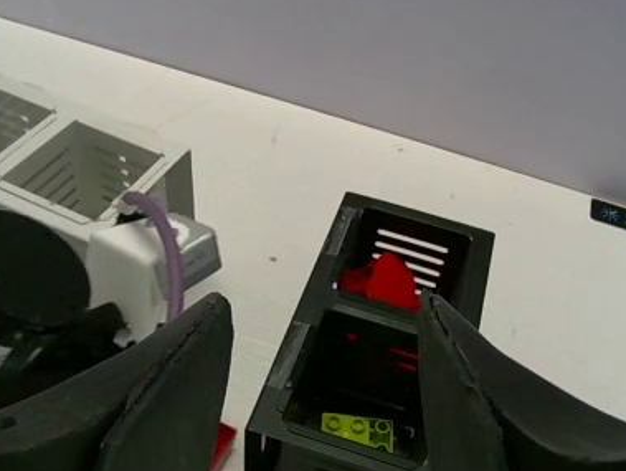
The scene depth at point (x=331, y=440) is 12.8 inches.
As far as I can tell, point (x=137, y=73) is 29.0 inches from the camera.
The depth of point (x=65, y=438) is 2.7 inches.
Comparing point (x=281, y=395) with point (x=192, y=83), the object at greater depth is point (x=192, y=83).
Comparing point (x=157, y=466) and point (x=266, y=70), the more distant object is point (x=266, y=70).
